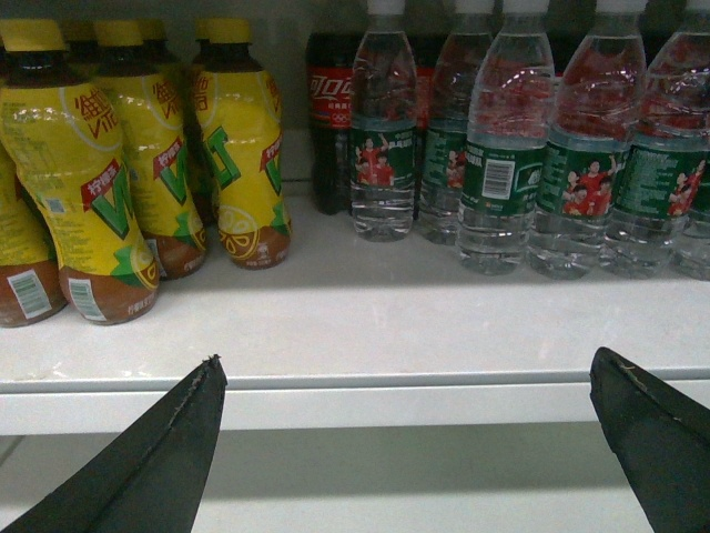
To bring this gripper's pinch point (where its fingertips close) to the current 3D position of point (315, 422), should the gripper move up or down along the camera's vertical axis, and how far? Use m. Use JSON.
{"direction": "down", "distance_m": 0.074}

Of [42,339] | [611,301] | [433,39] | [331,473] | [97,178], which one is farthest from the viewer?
[331,473]

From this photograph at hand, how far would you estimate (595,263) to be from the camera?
1.330ft

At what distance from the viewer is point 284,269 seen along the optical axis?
419 millimetres

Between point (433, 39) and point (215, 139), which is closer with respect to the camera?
point (215, 139)

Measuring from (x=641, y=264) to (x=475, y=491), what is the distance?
29.6 cm

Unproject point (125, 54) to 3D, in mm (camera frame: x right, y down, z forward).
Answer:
(-175, -162, 324)

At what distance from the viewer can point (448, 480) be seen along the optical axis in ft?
1.666

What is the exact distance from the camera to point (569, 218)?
37.1 centimetres

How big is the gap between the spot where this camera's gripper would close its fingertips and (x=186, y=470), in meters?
0.047

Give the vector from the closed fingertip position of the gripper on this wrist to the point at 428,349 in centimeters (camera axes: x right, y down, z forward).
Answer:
(3.6, 2.9, 22.4)

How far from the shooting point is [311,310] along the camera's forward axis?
363mm

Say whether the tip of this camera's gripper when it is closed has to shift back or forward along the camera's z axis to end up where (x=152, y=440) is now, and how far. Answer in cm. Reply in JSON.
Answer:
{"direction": "back", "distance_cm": 2.8}

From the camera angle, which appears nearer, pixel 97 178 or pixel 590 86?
pixel 97 178

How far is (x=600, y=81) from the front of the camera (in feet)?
1.057

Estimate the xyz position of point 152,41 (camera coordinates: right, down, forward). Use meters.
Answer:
(-0.174, -0.192, 0.361)

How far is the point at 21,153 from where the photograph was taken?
0.265 m

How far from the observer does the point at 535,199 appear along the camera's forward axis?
381 mm

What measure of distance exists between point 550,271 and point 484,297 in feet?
0.238

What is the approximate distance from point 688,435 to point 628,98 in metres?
0.323

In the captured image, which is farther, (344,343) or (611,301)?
(611,301)

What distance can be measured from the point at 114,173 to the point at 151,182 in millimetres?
46

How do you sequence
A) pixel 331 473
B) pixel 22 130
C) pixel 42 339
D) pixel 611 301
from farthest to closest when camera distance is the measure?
pixel 331 473 → pixel 611 301 → pixel 42 339 → pixel 22 130

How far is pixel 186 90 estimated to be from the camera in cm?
35.6

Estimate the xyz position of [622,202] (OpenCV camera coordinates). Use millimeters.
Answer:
(216, -63, 377)

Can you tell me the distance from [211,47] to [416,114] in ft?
0.604

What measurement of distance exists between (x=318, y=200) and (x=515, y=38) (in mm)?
266
